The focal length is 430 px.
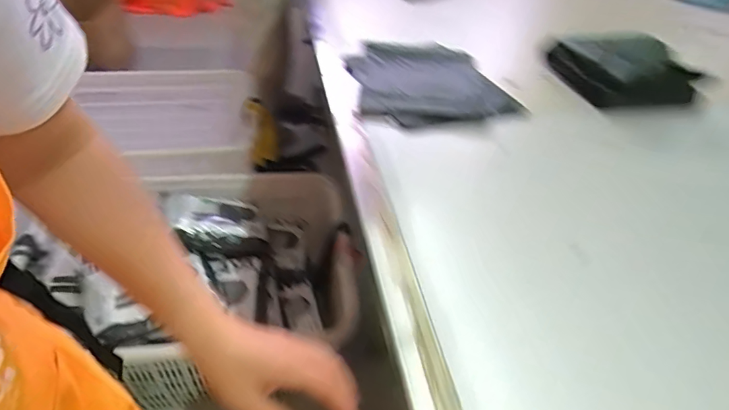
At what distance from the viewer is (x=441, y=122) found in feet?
2.74

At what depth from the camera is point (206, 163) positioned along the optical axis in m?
1.51

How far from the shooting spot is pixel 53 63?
0.29 m

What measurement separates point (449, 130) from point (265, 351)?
605 mm

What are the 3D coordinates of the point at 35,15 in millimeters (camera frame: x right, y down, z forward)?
(-204, -117, 268)

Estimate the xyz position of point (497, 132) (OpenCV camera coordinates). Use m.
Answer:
(0.254, -0.139, 0.823)

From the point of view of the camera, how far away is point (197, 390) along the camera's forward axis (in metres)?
1.09

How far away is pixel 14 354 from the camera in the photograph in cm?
33.7

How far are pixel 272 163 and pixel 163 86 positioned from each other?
62.3cm

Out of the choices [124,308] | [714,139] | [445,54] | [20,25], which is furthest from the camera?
[445,54]

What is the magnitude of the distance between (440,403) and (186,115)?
1757 mm

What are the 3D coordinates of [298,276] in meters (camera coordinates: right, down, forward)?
(-0.188, 0.205, 1.243)

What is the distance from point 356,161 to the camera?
2.332 feet

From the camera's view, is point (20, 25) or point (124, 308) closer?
point (20, 25)

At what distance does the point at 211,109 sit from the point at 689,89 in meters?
1.61

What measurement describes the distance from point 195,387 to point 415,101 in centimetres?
86.7

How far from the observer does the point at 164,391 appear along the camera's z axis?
1046 mm

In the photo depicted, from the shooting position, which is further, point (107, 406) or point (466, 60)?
point (466, 60)

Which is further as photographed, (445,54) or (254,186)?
(254,186)

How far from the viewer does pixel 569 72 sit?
101.1cm

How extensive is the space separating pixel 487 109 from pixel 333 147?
4.064 feet

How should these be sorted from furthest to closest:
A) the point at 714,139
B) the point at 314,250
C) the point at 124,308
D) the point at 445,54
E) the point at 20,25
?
the point at 314,250, the point at 445,54, the point at 124,308, the point at 714,139, the point at 20,25

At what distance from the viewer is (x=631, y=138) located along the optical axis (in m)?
0.84
